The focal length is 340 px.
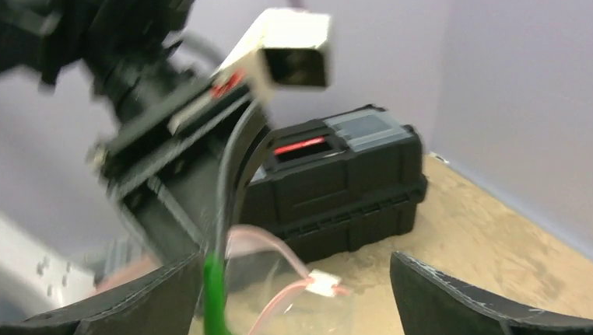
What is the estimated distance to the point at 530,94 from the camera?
1.997 feet

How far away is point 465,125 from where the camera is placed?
0.779 metres

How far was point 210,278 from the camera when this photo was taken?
0.557 ft

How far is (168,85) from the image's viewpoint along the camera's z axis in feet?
0.686

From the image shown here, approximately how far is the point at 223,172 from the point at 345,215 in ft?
1.301

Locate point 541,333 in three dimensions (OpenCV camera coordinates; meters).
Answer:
(0.041, 0.028, 0.055)

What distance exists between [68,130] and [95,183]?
115mm

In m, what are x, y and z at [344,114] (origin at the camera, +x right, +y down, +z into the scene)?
(0.093, -0.103, 0.661)

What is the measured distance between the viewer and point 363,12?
26.87 inches

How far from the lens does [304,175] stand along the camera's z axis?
1.692 ft

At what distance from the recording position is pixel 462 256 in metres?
0.591

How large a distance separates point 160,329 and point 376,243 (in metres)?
0.587

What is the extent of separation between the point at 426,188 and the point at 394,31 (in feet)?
1.168

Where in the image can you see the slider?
(324, 280)

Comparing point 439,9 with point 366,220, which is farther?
point 439,9

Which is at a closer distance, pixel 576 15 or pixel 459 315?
pixel 459 315

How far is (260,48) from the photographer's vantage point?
0.197 meters
